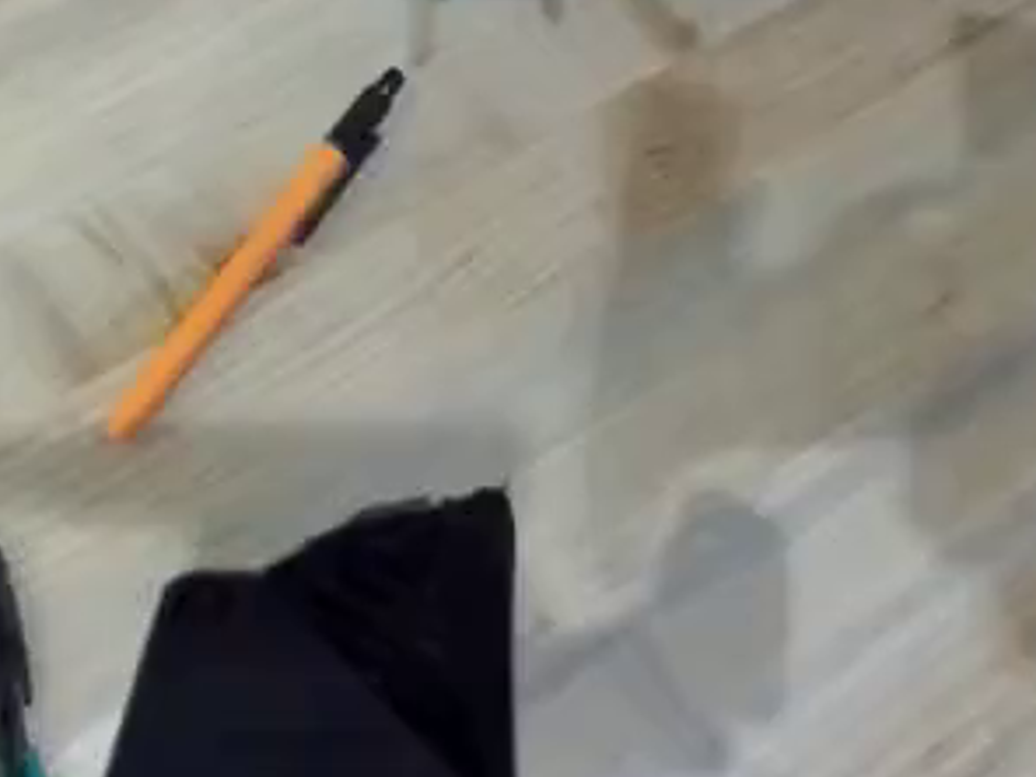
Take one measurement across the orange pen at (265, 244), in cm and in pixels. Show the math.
Physical span ≈ 14.4 cm
Opposite edges: (109, 430), (403, 83)
Span in pixels = √((403 - 109)² + (430 - 83)²) = 455 px
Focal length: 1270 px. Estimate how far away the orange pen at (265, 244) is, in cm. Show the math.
Distance = focal length × physical span / span in pixels = 1270 × 14.4 / 455 = 40.2 cm
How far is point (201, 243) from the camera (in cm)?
39.9
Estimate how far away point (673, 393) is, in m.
0.429
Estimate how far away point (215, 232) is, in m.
0.400
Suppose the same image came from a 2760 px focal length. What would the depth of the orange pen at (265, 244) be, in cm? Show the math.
Distance = focal length × physical span / span in pixels = 2760 × 14.4 / 455 = 87.3 cm
